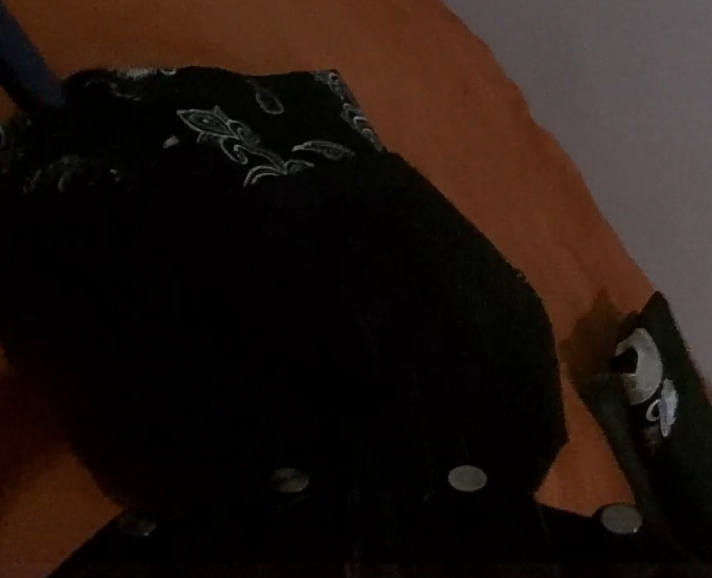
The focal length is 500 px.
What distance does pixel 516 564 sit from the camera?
0.208ft

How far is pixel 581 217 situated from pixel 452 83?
31.4 cm

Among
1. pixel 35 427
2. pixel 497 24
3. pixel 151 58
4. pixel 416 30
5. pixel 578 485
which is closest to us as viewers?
pixel 35 427

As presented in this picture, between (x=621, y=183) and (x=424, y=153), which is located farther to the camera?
(x=621, y=183)

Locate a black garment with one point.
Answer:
(250, 289)

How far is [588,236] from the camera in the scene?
72.6 centimetres

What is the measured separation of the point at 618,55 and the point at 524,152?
0.387m

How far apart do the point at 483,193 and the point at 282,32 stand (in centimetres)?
25.6

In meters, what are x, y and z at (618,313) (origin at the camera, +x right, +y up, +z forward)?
(0.389, -0.044, 0.663)

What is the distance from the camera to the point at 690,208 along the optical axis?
0.784 meters

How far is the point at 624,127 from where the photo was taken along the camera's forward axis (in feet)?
2.727

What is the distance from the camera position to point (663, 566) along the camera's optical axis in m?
0.056

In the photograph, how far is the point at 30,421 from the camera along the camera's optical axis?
0.132 meters

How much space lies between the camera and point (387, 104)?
1.390 feet

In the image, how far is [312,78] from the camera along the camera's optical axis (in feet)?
1.042

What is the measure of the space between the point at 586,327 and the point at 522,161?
274 mm

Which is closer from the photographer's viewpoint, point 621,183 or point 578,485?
point 578,485

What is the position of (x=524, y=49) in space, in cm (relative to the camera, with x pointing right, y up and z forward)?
(35.4, 50.0, 90.9)
